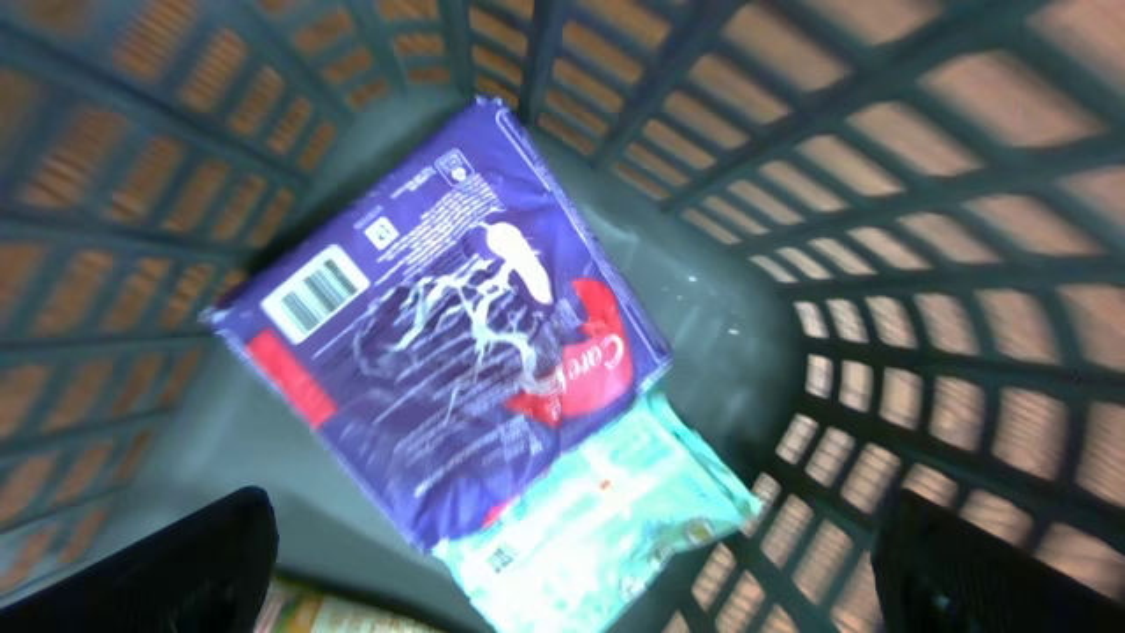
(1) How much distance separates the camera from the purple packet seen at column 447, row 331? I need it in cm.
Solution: The depth is 19.4 centimeters.
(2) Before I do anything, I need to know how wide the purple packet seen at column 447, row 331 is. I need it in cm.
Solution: I'd put it at 11.8 centimeters.
